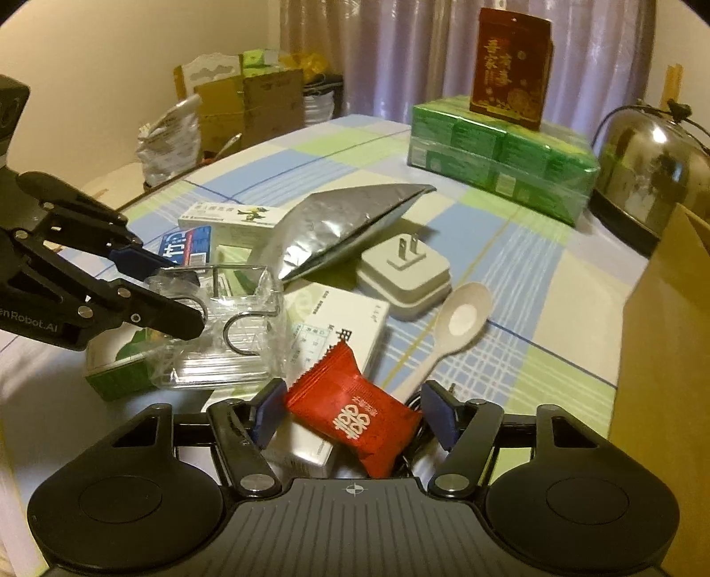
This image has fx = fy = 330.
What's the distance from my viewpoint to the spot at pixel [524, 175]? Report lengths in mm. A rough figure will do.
368 mm
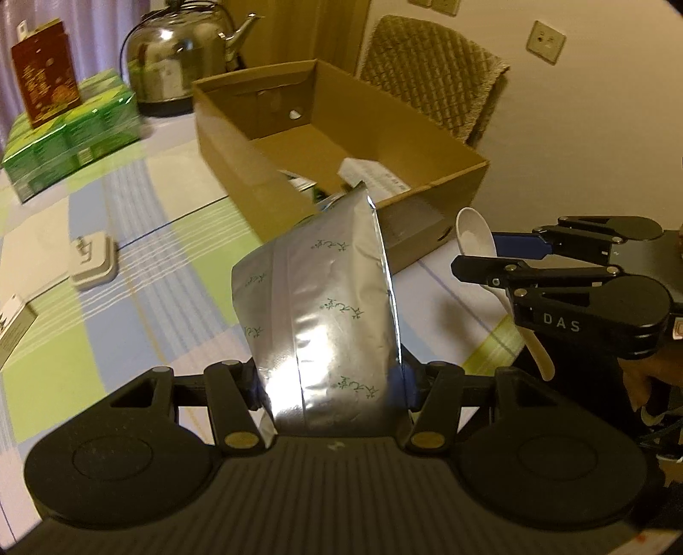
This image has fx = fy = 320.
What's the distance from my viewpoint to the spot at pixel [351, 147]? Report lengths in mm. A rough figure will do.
485 mm
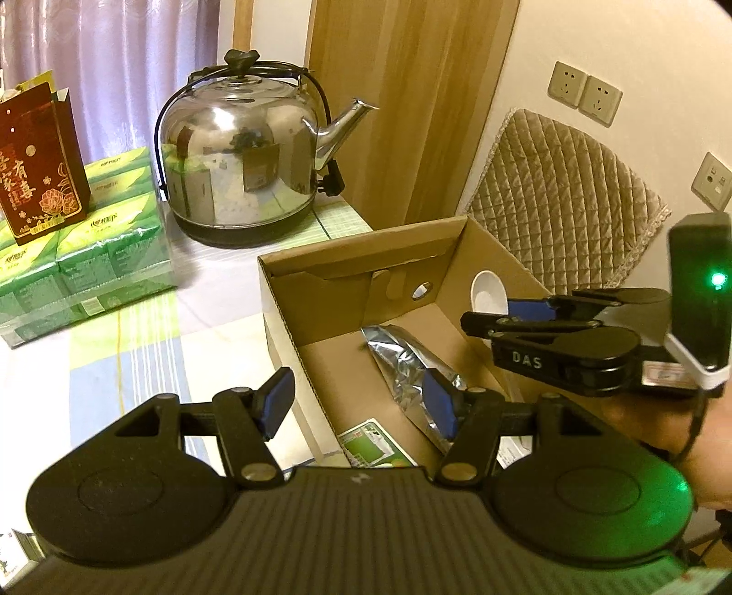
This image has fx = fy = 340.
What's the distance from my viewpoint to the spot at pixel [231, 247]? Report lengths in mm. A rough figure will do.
433 mm
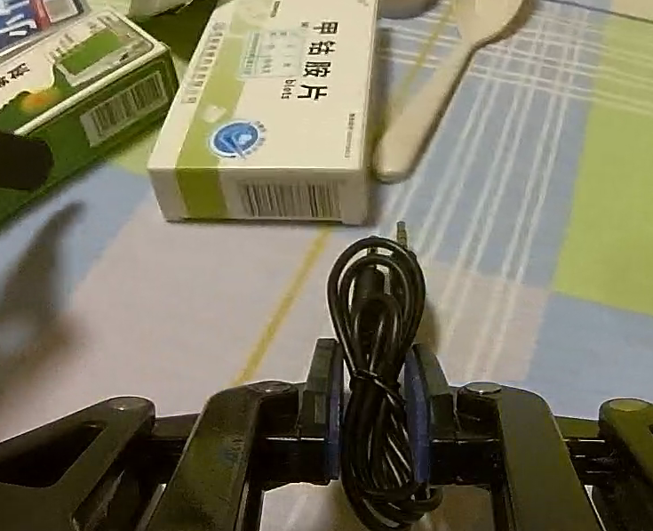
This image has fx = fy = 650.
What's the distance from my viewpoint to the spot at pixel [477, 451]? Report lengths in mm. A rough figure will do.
99 mm
